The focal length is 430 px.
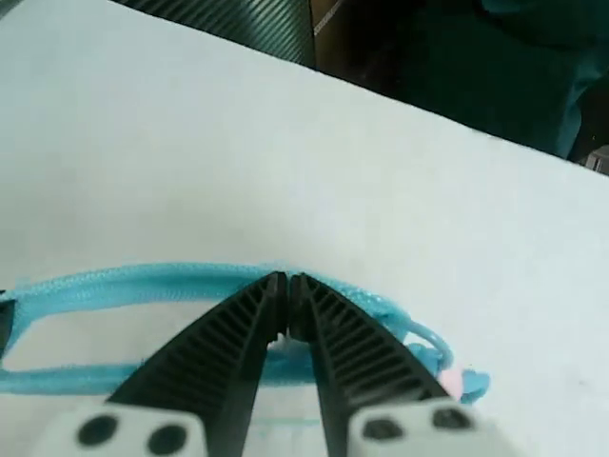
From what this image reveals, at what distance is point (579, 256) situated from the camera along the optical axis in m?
0.29

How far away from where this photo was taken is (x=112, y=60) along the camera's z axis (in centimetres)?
39.5

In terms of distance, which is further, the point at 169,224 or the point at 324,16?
the point at 324,16

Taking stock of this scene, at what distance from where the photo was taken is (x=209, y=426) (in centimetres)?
8.1

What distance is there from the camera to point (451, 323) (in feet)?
0.94

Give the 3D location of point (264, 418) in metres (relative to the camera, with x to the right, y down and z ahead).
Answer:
(-0.032, 0.120, 0.273)

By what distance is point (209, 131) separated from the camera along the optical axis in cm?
35.5

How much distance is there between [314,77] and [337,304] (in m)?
0.29

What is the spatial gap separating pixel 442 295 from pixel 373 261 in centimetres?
5.2

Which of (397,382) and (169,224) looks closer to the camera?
(397,382)

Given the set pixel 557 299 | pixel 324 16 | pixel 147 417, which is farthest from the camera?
pixel 324 16

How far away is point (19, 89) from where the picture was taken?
38.9cm

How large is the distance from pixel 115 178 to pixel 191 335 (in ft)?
0.91

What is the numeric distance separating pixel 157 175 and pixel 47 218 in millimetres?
89

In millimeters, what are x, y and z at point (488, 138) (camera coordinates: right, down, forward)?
(135, -70, 334)

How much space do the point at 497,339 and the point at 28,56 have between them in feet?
1.55

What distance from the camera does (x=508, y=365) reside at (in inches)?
10.87

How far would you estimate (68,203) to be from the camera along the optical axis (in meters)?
0.34

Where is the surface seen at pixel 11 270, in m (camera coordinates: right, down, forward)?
(-0.225, 0.031, 0.319)

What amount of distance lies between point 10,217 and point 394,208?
29.7 centimetres

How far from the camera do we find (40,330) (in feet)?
0.98

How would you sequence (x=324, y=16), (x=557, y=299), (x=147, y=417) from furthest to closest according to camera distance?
(x=324, y=16) > (x=557, y=299) > (x=147, y=417)

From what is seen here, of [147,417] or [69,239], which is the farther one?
[69,239]
